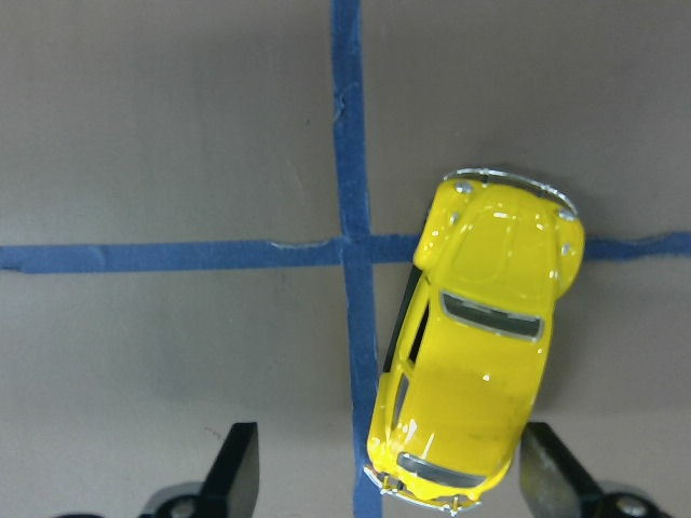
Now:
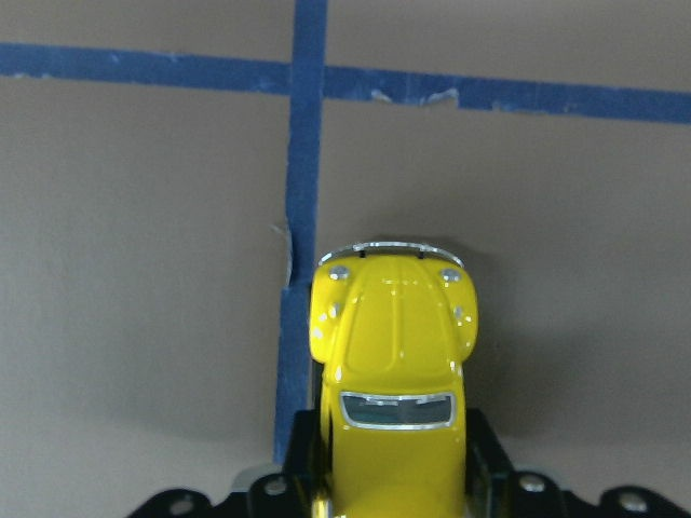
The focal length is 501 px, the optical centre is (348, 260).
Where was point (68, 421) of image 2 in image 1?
out of view
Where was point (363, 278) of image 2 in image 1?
moved
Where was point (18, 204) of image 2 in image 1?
out of view
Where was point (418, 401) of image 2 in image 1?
moved
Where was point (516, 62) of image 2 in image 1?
out of view
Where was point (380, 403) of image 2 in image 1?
moved
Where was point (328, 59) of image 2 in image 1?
out of view
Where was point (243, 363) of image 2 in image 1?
out of view
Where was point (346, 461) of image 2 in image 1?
moved
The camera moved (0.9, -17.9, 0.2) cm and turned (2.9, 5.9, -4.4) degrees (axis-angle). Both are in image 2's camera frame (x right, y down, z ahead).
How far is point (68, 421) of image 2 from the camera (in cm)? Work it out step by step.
In image 1: out of view, so can't triangulate
Depth ≈ 16.1 cm
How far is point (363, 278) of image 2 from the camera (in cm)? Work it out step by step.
In image 1: it moved, so can't triangulate
Depth ≈ 13.3 cm
